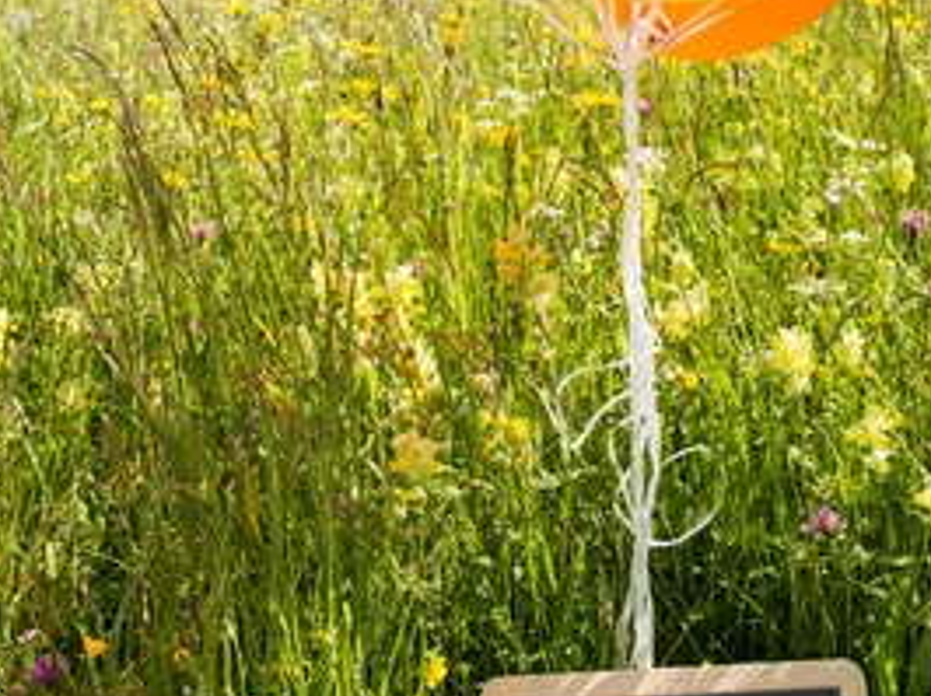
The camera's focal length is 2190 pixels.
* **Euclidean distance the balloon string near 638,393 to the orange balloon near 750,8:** 28 cm
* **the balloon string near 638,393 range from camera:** 141 cm
